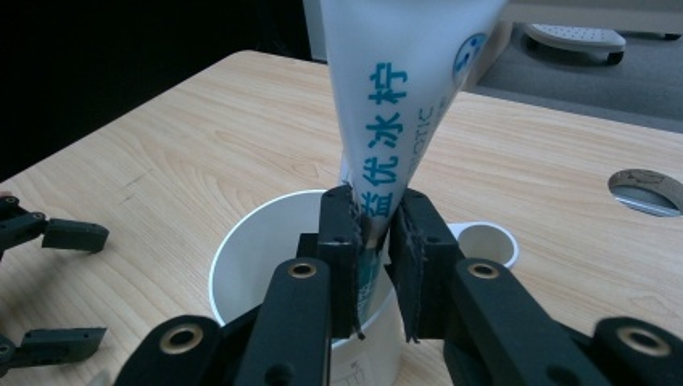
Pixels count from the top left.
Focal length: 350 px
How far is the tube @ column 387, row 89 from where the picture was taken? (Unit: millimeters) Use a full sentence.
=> The camera is separated from the tube @ column 387, row 89 by 63mm.
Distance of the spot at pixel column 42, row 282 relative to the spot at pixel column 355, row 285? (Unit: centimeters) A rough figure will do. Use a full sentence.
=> The spot at pixel column 355, row 285 and the spot at pixel column 42, row 282 are 31cm apart.
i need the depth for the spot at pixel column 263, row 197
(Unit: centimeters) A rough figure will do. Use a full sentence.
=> Along the camera's viewing axis, the spot at pixel column 263, row 197 is 31cm out.
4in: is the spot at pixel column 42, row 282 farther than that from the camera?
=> Yes.
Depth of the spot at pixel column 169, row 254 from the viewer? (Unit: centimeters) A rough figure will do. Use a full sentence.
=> The estimated depth of the spot at pixel column 169, row 254 from the camera is 28cm.
